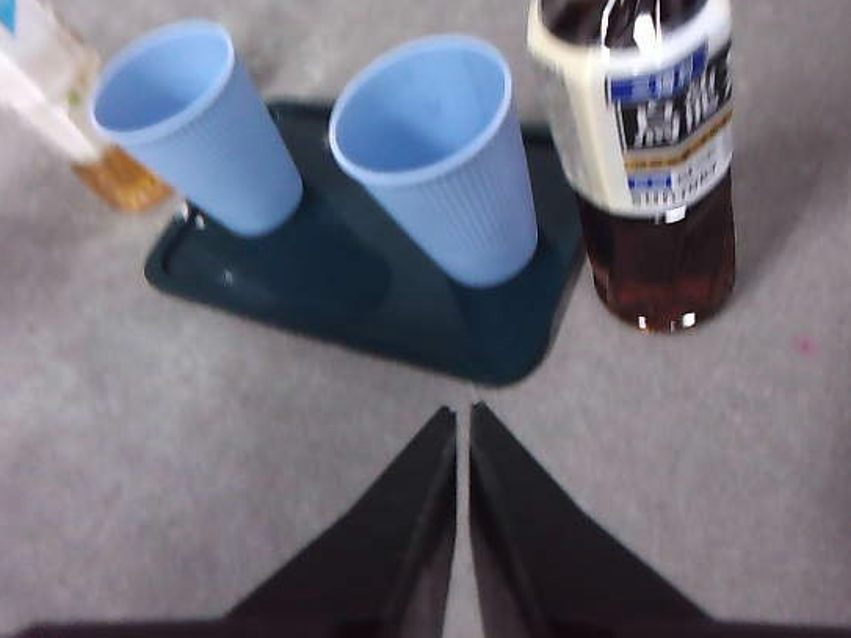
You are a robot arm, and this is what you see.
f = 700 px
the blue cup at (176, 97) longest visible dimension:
12 cm.
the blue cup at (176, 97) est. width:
7 cm.
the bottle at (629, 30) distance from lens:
19 cm.
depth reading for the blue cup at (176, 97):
41 cm.
